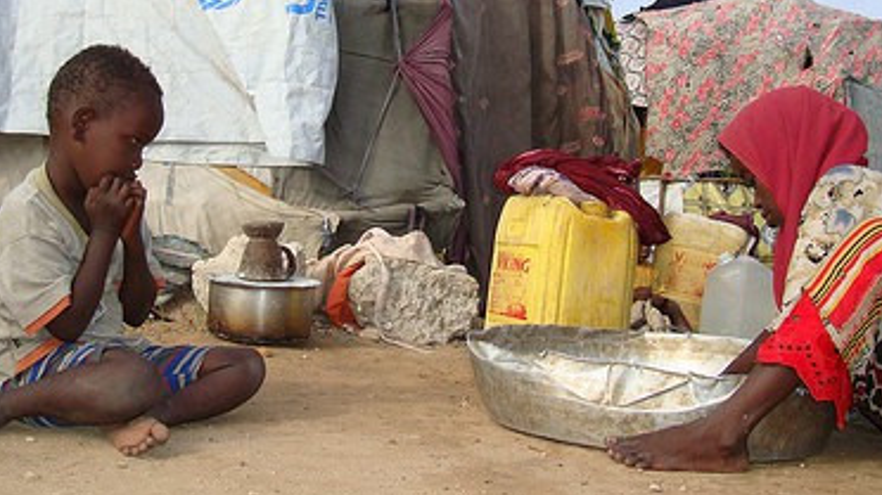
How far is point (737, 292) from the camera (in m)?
3.971
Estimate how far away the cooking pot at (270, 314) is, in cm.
410.9
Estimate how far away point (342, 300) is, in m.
4.648
